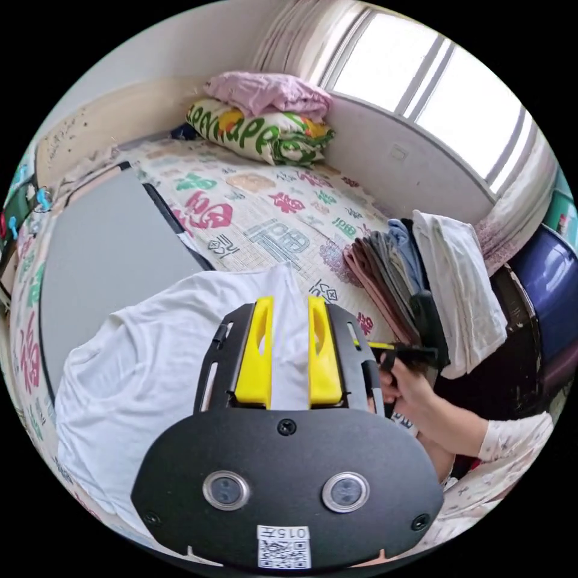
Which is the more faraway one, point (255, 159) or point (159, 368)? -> point (255, 159)
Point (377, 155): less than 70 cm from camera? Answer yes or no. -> no
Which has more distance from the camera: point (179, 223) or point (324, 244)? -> point (324, 244)
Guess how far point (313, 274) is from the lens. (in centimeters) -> 55 cm
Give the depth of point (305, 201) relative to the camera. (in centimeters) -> 83 cm
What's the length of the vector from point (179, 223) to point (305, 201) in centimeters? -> 63 cm
